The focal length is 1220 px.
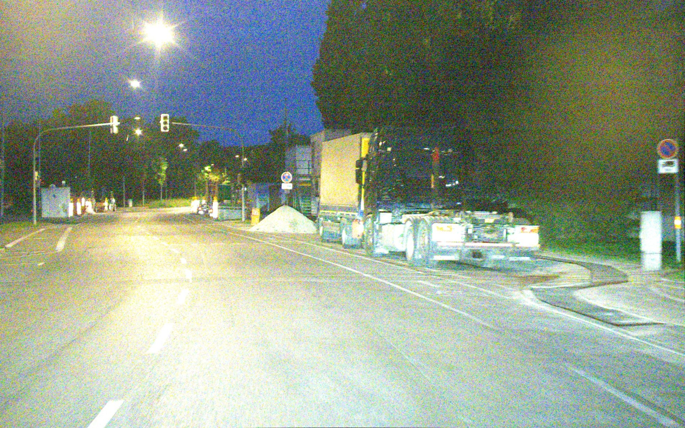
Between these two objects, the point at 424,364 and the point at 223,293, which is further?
the point at 223,293

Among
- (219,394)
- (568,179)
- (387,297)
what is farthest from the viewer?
(568,179)

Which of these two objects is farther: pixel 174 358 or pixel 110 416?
pixel 174 358

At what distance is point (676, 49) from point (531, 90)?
1201 cm

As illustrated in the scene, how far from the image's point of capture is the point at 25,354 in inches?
520

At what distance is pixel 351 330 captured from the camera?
49.0 feet

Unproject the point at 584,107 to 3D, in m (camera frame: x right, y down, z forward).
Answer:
(7.51, -3.11, 37.54)

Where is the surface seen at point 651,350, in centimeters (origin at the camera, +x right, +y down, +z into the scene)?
(345, 155, 1353)

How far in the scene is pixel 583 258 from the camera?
106ft

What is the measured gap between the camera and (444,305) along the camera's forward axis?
19114 millimetres

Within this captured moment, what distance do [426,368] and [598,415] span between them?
269 centimetres

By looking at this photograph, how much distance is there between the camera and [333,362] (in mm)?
11879

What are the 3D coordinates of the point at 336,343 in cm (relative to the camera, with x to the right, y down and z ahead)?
(-4, 147, 1351)

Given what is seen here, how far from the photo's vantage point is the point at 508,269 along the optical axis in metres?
30.3

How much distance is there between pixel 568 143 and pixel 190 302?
2137 centimetres

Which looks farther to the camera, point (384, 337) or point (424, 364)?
point (384, 337)

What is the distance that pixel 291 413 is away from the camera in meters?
8.95

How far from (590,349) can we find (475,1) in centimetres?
4039

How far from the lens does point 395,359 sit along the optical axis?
39.3ft

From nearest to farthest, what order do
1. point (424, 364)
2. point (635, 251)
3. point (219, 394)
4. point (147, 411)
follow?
point (147, 411) < point (219, 394) < point (424, 364) < point (635, 251)

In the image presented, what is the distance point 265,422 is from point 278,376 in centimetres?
230

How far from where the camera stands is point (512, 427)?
844 centimetres

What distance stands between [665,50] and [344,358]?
95.4 ft
